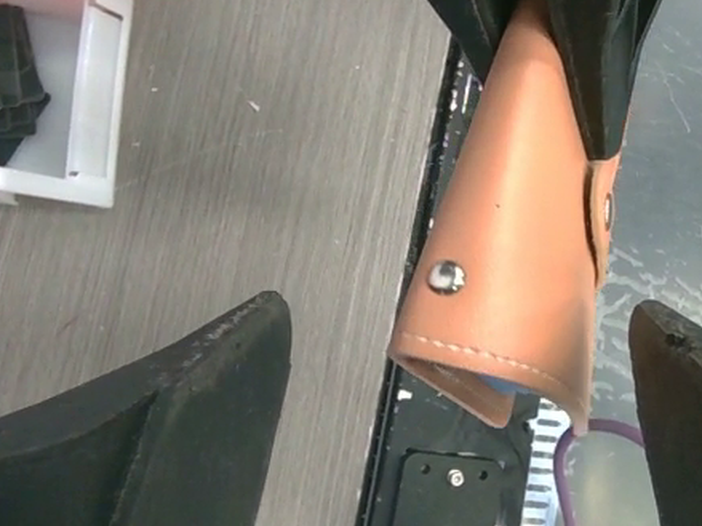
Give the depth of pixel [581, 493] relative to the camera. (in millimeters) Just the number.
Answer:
472
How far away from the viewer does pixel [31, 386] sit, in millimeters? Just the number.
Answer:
411
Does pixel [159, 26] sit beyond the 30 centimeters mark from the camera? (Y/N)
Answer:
Y
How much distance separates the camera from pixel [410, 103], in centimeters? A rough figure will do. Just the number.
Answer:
46
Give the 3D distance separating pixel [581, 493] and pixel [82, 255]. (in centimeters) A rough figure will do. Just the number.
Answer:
36
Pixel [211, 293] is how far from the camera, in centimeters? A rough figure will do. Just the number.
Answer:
43
